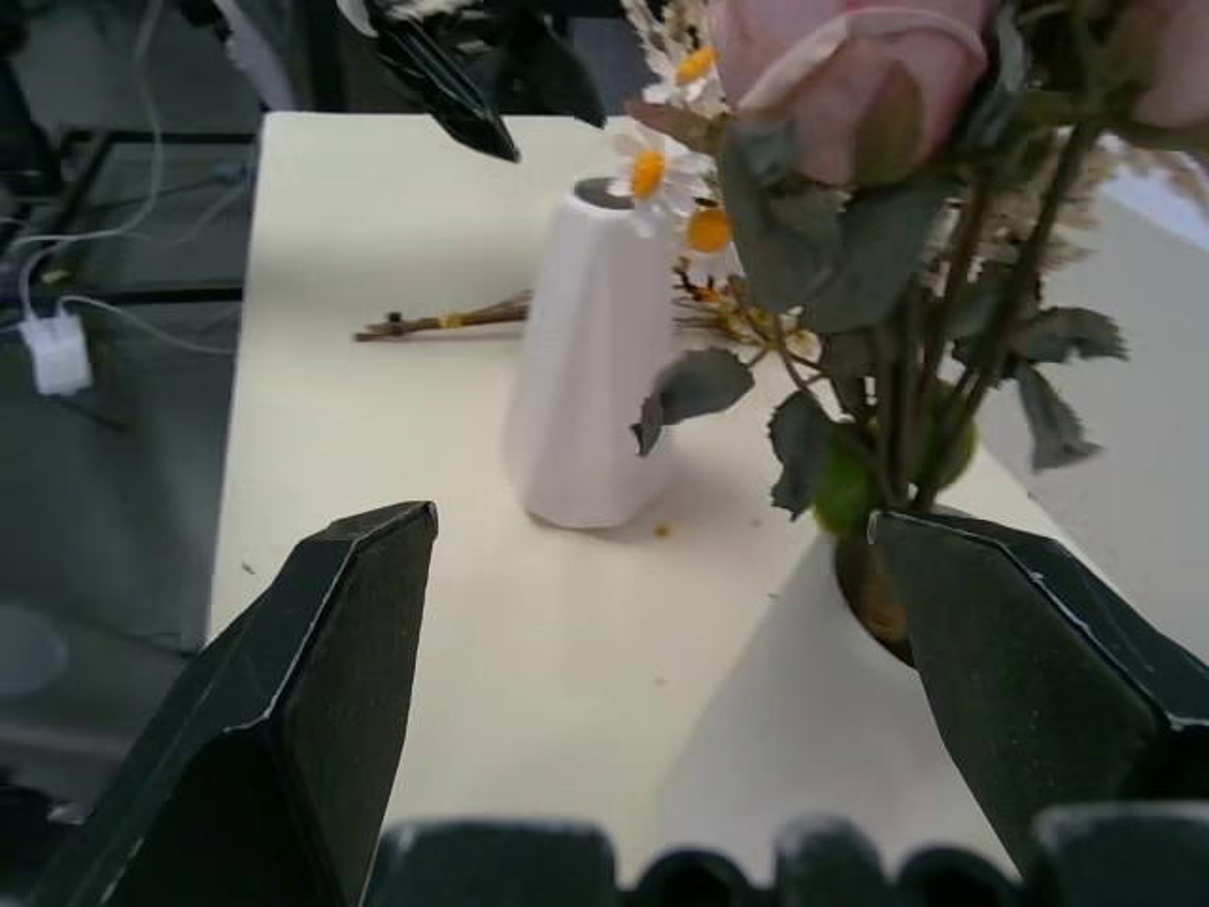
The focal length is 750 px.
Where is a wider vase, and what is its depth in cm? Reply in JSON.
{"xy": [597, 331], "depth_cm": 28.2}
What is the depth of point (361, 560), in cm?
7.5
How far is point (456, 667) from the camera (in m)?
0.29
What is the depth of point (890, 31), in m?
0.10
